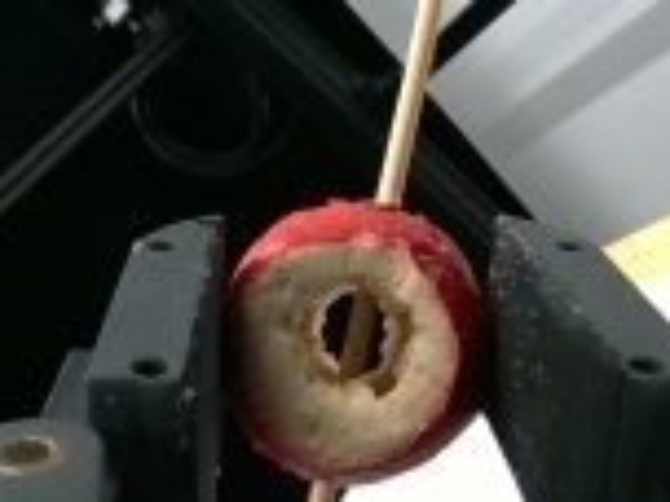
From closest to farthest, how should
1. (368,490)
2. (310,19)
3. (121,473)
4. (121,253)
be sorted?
(121,473)
(368,490)
(121,253)
(310,19)

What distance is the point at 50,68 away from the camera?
1.52 meters

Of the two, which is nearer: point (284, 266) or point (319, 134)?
point (284, 266)

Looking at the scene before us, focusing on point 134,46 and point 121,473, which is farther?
point 134,46

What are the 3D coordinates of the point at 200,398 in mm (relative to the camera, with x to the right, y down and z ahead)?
(-12, 13, 81)

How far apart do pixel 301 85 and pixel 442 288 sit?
4.920 ft

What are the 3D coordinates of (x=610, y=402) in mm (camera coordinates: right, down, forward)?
(22, 12, 77)

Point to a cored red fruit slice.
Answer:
(354,341)

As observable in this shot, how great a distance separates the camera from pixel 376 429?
3.92 inches

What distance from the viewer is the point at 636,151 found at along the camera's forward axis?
1.72 meters

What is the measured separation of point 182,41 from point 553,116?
68.5 cm

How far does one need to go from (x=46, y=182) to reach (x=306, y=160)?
1.487 ft

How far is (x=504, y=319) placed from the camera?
10.5 centimetres

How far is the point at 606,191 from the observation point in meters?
1.81

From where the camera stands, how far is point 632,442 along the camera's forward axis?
7.6 centimetres

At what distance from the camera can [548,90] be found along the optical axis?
68.62 inches

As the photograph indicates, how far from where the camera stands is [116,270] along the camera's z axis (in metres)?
1.49

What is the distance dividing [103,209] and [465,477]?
113.5 cm
